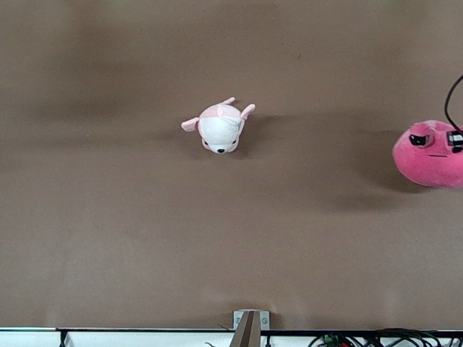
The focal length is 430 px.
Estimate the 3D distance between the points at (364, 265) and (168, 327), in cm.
47.1
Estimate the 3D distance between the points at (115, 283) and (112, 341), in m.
0.122
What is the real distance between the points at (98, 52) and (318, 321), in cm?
89.7
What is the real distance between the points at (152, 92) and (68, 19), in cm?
35.1
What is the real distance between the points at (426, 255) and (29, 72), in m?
1.132
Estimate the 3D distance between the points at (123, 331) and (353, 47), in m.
0.918
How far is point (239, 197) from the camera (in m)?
1.062
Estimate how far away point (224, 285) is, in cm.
98.9
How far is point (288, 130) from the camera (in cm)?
111.9
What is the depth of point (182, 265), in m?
1.009
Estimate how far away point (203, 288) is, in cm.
99.1
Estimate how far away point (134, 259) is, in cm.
101.4
